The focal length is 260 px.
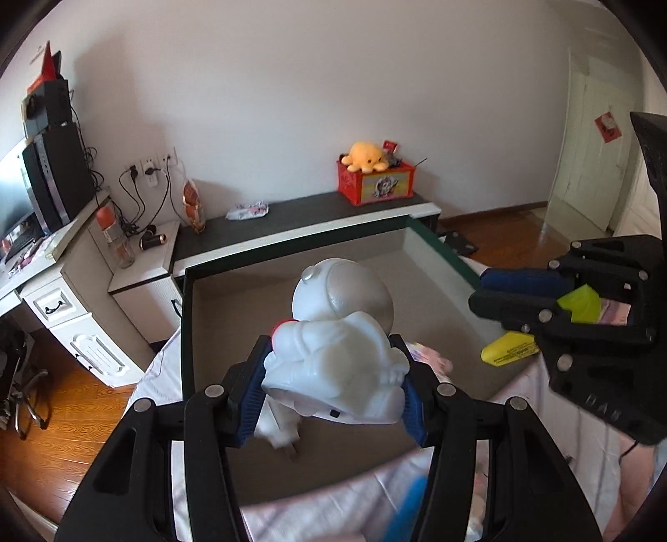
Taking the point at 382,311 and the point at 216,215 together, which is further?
the point at 216,215

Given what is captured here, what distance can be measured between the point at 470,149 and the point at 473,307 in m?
1.73

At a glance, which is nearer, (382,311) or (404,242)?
(382,311)

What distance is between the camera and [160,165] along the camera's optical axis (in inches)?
33.72

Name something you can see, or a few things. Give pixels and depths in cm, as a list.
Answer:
- open box [442,250]: 26.8 cm

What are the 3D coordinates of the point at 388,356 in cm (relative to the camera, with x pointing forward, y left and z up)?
(8.3, -2.1, -2.8)

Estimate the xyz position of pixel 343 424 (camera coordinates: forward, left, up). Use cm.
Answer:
(17.7, -1.2, -11.8)

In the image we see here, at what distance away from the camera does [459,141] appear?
1.31 m

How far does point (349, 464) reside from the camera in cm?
15.2

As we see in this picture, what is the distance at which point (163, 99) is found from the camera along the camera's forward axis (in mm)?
692

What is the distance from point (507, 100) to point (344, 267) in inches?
83.23

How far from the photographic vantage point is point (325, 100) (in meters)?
0.95

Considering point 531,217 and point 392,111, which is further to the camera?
point 531,217

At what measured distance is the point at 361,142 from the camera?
100.2 centimetres

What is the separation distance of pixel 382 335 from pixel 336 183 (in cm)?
124.8

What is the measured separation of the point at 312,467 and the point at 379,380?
0.432 feet

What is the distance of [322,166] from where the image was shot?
1155 millimetres

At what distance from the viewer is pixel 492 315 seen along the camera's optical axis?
115 millimetres
